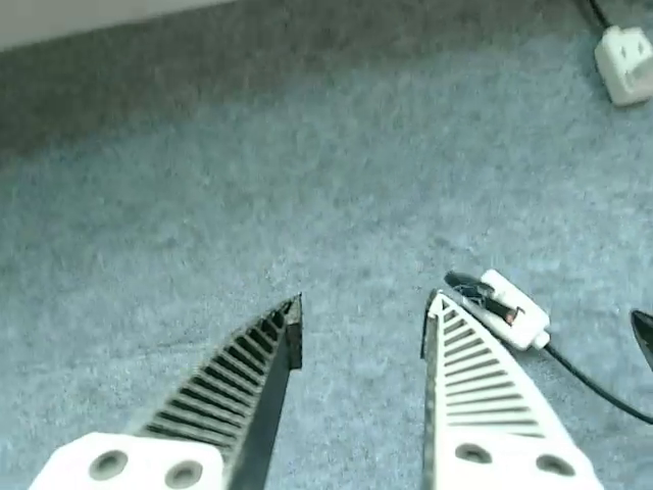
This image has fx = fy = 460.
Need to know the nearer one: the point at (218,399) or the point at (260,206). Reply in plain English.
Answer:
The nearer one is the point at (218,399).
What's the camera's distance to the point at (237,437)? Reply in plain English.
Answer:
Around 3.3 inches.
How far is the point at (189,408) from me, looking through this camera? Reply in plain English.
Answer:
About 3.5 inches.
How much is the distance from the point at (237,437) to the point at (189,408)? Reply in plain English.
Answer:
Close to 0.5 inches.
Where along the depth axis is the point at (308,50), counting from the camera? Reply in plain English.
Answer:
I'd estimate 14.6 inches.
